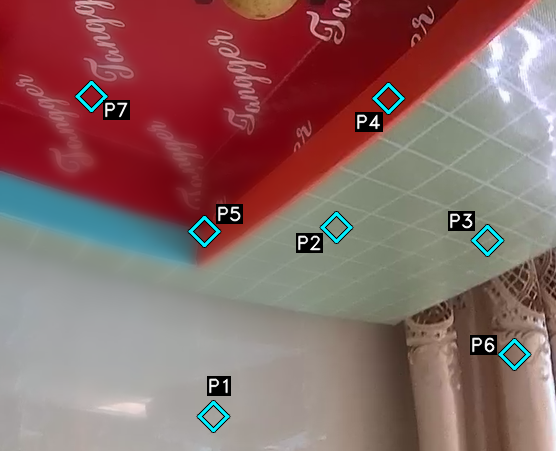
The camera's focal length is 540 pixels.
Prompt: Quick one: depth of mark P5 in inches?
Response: 10.8

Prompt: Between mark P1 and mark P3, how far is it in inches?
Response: 11.6

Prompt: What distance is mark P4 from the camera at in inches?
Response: 6.7

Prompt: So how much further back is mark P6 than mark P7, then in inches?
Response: 12.8

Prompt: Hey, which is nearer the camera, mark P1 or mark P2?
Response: mark P2

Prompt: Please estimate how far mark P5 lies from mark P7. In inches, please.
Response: 3.4

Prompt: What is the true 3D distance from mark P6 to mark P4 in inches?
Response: 19.5

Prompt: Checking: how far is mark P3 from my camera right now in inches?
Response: 15.9

